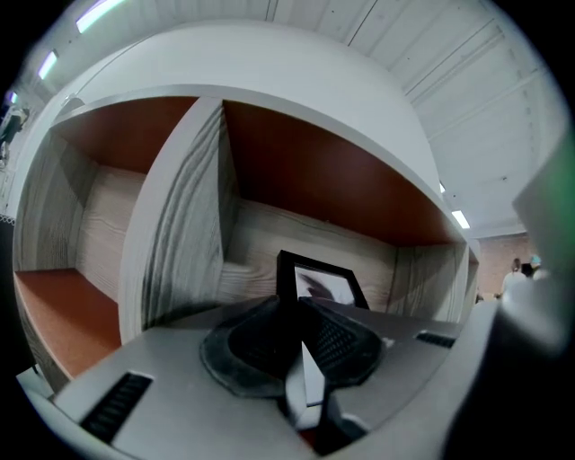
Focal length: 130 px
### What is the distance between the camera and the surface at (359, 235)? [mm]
207

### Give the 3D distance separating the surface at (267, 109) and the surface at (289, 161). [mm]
37

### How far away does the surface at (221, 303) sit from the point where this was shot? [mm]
149

